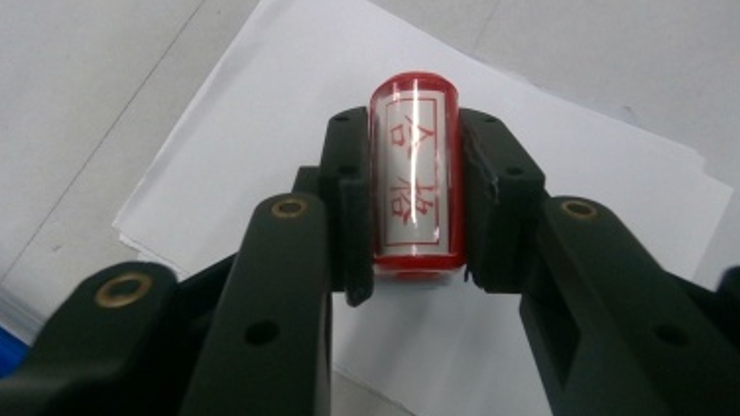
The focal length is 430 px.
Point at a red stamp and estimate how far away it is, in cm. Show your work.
Location: (414, 174)
Opposite edges: (412, 71), (420, 272)
Apparent size = √((420 − 412)² + (272 − 71)²) = 201 px
Physical size ≈ 4.9 cm
Distance = focal length × physical size / apparent size = 430 × 4.9 / 201 = 10.5 cm
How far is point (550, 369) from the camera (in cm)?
7.4
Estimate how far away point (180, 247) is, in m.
0.127
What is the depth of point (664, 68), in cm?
14.5
